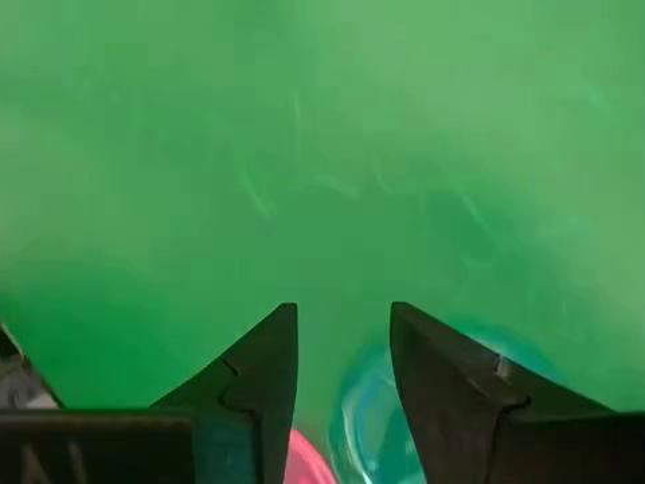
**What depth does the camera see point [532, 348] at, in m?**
0.266 metres.

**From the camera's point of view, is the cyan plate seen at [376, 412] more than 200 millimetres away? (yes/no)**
Yes.

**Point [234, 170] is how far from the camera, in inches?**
The camera is 11.9 inches from point [234, 170].

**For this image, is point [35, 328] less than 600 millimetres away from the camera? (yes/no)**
Yes.

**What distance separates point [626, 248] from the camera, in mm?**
Estimated at 245 millimetres.

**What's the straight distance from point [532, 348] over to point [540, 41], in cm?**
It comes to 17.5 centimetres.

